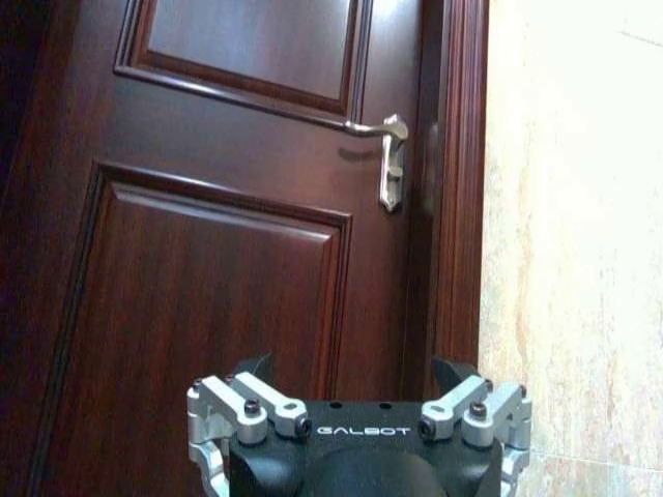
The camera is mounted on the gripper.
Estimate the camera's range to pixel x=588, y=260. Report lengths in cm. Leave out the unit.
58

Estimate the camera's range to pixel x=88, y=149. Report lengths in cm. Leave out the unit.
57

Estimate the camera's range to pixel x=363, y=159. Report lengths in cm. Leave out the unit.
65

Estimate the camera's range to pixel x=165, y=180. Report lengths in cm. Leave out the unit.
58

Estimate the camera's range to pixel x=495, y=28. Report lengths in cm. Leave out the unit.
62

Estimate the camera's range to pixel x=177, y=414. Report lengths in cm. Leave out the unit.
55

